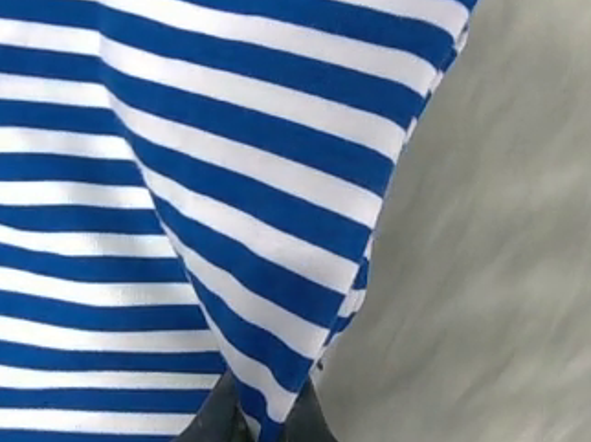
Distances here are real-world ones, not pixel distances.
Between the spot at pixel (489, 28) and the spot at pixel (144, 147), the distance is 9 centimetres.
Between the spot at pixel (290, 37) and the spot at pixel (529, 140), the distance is 7 centimetres.
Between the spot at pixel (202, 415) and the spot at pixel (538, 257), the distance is 12 centimetres.
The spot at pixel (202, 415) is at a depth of 11 centimetres.
